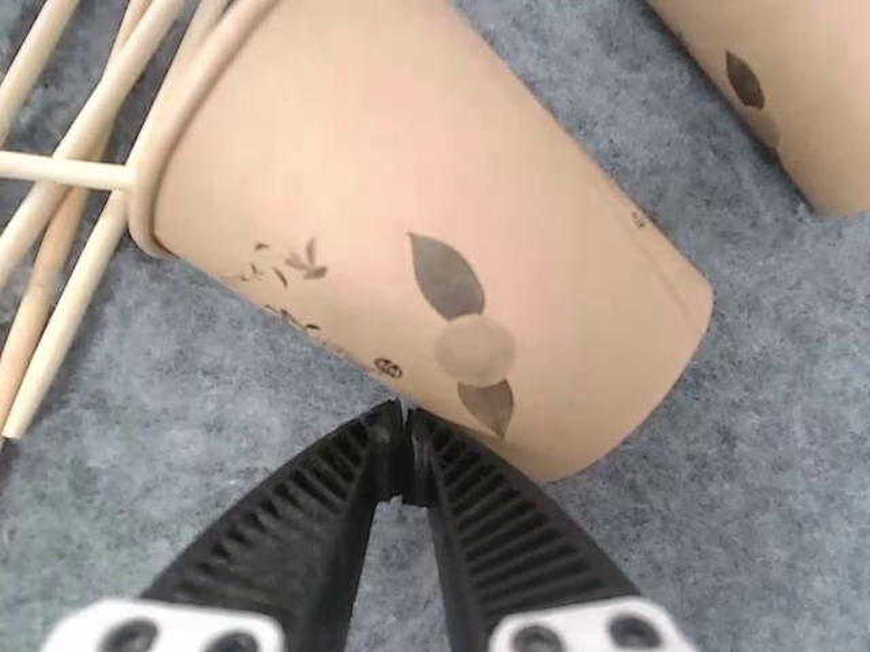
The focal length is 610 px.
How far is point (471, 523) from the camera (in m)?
0.096
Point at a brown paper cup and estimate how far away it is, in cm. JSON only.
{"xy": [790, 61], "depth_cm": 14.2}
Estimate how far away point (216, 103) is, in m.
0.093
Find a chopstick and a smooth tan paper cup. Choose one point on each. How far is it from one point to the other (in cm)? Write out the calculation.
Chopstick: pixel (49, 353), depth ≈ 13.4 cm
Smooth tan paper cup: pixel (351, 163), depth ≈ 9.7 cm
Offset across the image ≈ 7.8 cm
Depth offset = 13.4 − 9.7 = 3.7 cm
Distance = √(offset across the image² + depth offset²) = √(7.8² + 3.7²) = 8.6 cm
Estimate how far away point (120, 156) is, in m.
0.150
